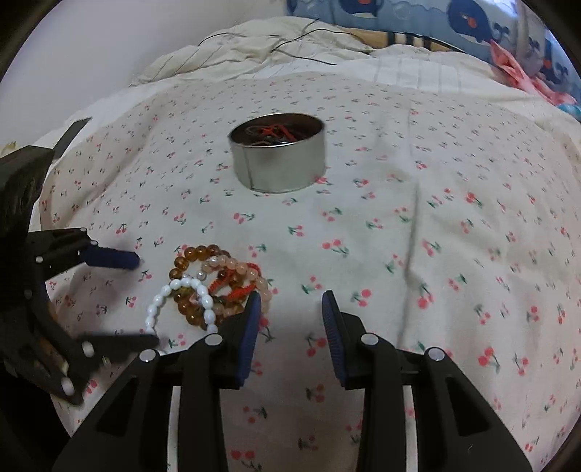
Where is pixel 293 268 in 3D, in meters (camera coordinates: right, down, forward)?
(0.001, 0.017, 0.157)

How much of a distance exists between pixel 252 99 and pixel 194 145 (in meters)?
0.178

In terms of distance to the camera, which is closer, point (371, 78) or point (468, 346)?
point (468, 346)

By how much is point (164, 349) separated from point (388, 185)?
0.222 meters

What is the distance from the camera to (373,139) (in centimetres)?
24.5

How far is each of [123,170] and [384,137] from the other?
44.0 centimetres

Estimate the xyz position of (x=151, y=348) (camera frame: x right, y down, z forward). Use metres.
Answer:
(-0.091, 0.067, 0.112)

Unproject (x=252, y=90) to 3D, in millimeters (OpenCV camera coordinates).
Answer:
(-91, -358, 428)

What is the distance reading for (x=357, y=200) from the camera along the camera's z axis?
0.176 metres

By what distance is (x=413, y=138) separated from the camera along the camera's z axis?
0.751ft

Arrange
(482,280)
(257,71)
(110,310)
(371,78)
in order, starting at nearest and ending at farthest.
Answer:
(482,280), (110,310), (371,78), (257,71)

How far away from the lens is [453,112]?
10.25 inches

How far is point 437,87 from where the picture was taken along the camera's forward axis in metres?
0.355

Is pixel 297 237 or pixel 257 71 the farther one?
pixel 257 71

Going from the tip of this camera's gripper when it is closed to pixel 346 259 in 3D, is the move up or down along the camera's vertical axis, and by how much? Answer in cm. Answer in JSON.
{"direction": "up", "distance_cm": 2.6}

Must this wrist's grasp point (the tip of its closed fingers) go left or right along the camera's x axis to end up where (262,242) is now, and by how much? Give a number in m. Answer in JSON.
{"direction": "left", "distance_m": 0.023}

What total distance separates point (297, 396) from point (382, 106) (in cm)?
40.0

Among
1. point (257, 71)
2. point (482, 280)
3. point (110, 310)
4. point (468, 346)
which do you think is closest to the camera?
point (468, 346)

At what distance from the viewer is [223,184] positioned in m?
0.221

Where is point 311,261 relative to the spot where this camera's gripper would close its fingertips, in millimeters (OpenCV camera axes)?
(13, -24, 27)

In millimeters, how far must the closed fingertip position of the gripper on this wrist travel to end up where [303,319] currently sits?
15

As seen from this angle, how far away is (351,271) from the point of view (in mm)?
147

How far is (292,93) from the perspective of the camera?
1.186 ft

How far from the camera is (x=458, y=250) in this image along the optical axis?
13.3 cm

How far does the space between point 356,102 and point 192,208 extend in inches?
12.59

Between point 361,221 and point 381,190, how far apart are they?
4.0cm

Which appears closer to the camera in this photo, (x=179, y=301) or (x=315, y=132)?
(x=179, y=301)
